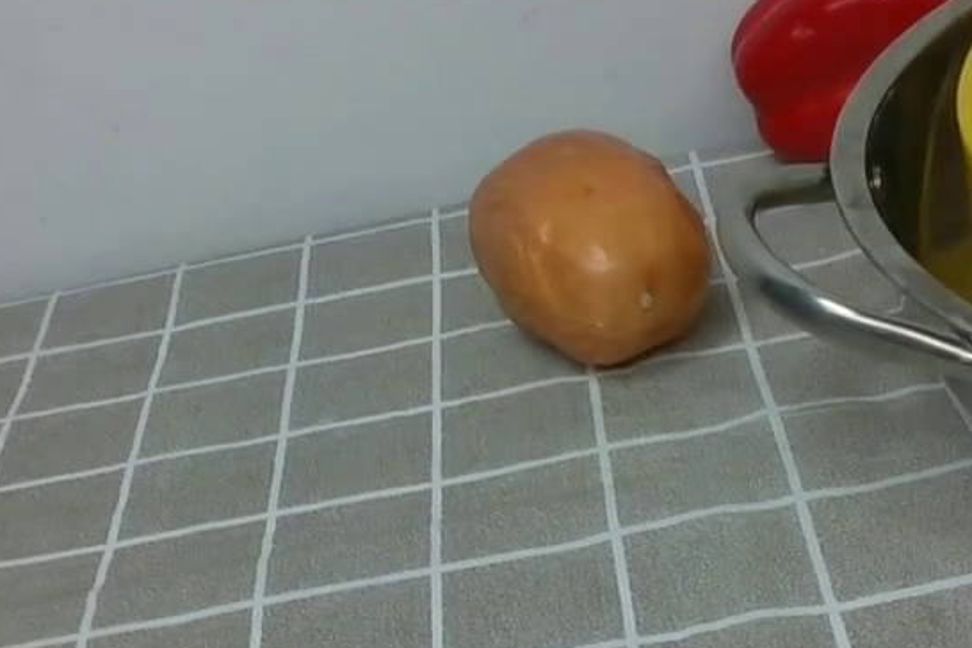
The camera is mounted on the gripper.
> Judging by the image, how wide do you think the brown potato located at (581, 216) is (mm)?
60 mm
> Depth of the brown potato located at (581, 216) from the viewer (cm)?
43.8 cm
